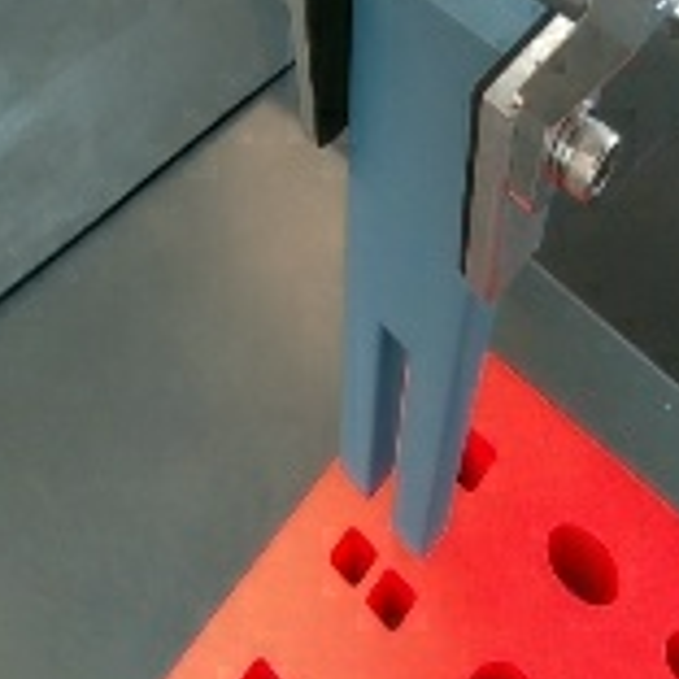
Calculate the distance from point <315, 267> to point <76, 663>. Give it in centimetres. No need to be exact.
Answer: 23 centimetres
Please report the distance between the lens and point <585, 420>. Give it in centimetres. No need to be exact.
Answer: 41 centimetres
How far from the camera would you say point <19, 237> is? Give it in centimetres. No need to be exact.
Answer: 49 centimetres
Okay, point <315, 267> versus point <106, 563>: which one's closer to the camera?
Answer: Point <106, 563>
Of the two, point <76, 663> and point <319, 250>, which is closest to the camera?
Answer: Point <76, 663>
